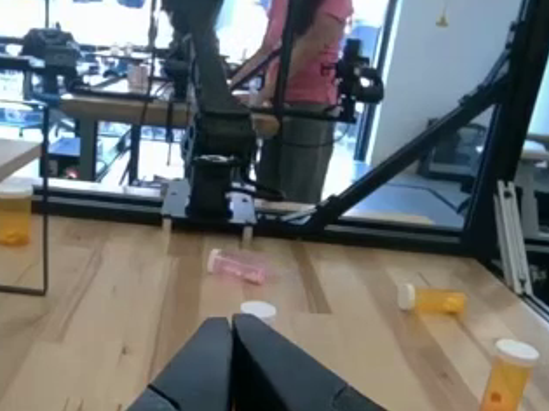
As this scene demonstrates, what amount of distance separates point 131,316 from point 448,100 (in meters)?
3.883

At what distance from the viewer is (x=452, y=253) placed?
2.631ft

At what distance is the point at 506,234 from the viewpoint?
2.460 feet

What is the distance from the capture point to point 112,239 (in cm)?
67.5

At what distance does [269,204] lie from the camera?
0.824m

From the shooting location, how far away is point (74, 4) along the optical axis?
3559 millimetres

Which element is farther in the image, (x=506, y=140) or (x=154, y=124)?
(x=154, y=124)

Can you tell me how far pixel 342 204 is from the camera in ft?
2.540

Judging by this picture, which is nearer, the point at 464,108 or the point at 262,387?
the point at 262,387

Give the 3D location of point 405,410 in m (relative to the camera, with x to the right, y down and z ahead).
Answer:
(0.095, 0.152, 0.431)

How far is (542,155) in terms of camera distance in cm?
264.7

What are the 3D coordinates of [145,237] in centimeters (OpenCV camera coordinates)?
(-16.3, 4.1, 69.9)

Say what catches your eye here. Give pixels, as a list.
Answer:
- person (312, 28)

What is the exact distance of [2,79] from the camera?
3.684 m

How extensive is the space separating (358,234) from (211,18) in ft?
1.200

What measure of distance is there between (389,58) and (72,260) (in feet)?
11.826

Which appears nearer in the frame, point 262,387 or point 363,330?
point 262,387

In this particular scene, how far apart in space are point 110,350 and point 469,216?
53.1 centimetres
